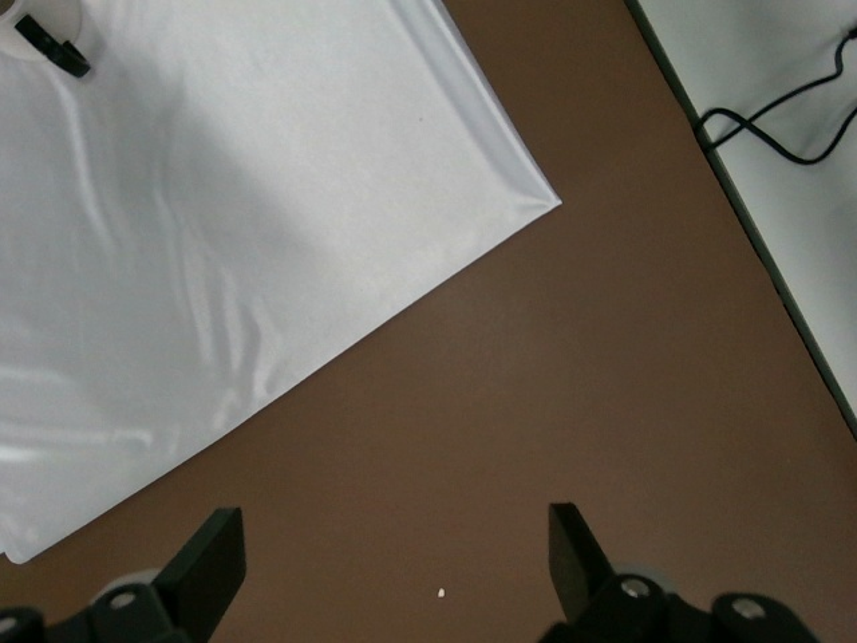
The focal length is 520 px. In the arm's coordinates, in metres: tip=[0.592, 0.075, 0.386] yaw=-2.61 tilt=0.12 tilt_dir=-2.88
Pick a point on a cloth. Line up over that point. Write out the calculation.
Cloth: pixel (202, 241)
Spot straight below the gripper: (375, 327)
Error right in the image ≈ -0.168 m
Error up in the image ≈ 0.092 m
Image right, in the arm's axes = (cos(yaw), sin(yaw)) = (cos(-2.61), sin(-2.61)) = (-0.862, -0.507)
Image up, in the arm's axes = (-sin(yaw), cos(yaw)) = (0.507, -0.862)
Move = error right × image right + error up × image up = -0.168 × (-0.862, -0.507) + 0.092 × (0.507, -0.862) = (0.191, 0.006) m
Target = tip + move = (0.592, 0.075) + (0.191, 0.006) = (0.783, 0.081) m
Distance to move = √(0.191² + 0.006²) = 0.191 m
Lined up already (within 0.02 m)? 0.191 ≥ 0.02, so no
